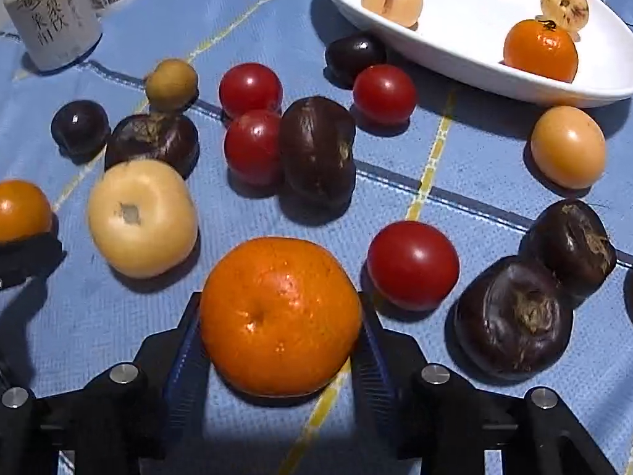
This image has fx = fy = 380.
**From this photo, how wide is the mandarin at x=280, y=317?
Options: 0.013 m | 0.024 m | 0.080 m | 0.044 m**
0.044 m

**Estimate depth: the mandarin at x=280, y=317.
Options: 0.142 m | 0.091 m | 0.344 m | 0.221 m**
0.091 m

